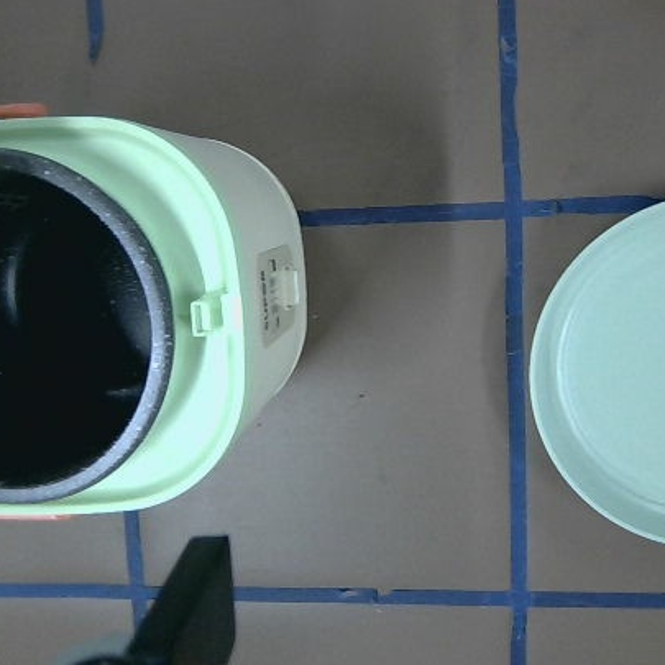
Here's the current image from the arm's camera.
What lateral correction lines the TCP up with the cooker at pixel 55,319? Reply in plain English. Measured sideways from the fingers, the position of the cooker at pixel 55,319 is 7.9 inches left.
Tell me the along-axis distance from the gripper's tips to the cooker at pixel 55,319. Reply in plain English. The approach depth from the fingertips to the cooker at pixel 55,319 is about 10.0 inches.
